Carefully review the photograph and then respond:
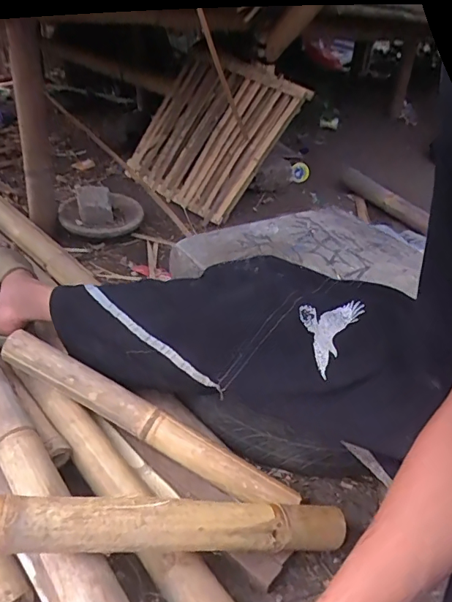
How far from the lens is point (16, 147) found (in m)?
1.858

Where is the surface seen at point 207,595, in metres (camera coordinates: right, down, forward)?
(-0.022, 0.350, 0.566)

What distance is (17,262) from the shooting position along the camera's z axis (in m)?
0.899

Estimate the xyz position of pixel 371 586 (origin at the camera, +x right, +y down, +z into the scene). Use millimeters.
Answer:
(110, 216, 360)

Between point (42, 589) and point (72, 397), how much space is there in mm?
270

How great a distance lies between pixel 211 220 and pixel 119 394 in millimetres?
872

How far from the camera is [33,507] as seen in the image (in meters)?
0.494

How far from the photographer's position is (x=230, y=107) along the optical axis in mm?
1512

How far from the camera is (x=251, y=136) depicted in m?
1.472

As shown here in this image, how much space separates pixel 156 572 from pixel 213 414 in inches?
10.23

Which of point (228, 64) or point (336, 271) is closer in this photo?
point (336, 271)

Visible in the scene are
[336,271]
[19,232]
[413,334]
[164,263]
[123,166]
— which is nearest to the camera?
[413,334]

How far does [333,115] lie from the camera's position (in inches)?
90.80

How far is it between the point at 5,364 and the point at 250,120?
1056 mm

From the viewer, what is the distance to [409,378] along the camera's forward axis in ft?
1.626

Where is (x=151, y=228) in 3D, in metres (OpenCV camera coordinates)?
(-0.225, -0.218, 1.427)

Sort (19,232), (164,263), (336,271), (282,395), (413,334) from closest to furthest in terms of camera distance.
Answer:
1. (413,334)
2. (282,395)
3. (336,271)
4. (19,232)
5. (164,263)

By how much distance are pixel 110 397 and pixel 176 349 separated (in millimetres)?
146

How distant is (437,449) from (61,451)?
528 millimetres

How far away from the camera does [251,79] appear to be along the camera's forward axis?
151.3 centimetres

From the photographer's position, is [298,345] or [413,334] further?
[298,345]

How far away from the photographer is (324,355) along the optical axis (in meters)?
0.560

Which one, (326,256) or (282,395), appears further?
(326,256)
